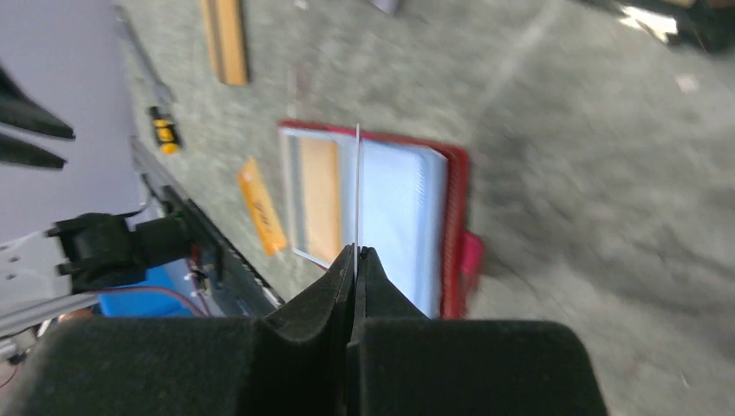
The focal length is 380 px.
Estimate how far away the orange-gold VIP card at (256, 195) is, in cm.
35.5
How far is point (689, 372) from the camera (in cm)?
12.6
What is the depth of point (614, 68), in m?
0.120
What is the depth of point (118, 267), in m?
0.438
